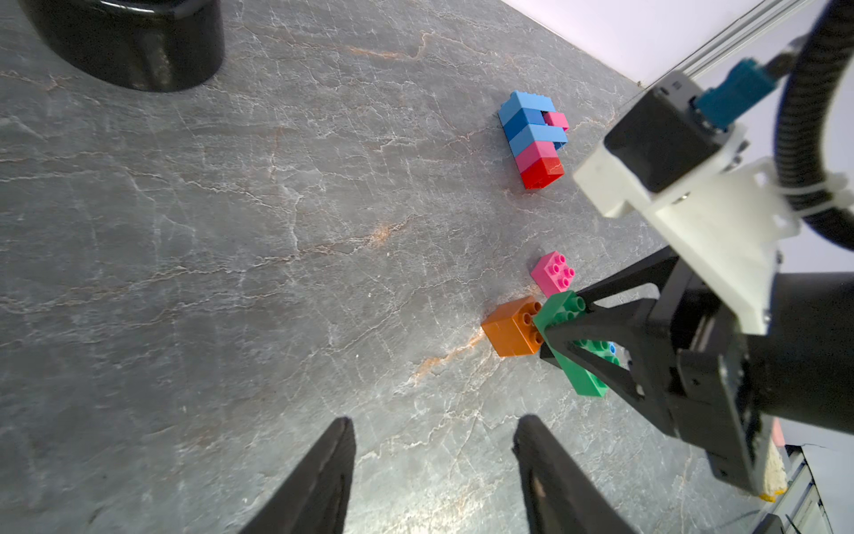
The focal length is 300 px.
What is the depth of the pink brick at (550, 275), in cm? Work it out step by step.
Physical size ≈ 3.4 cm
Edges: (538, 285), (566, 265)
Apparent size = √((566 − 538)² + (285 − 265)²) = 34 px
Distance from the camera = focal length × physical size / apparent size = 300 × 3.4 / 34 = 30.0 cm
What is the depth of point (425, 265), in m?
0.249
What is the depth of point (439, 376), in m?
0.227
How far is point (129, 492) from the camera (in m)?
0.136
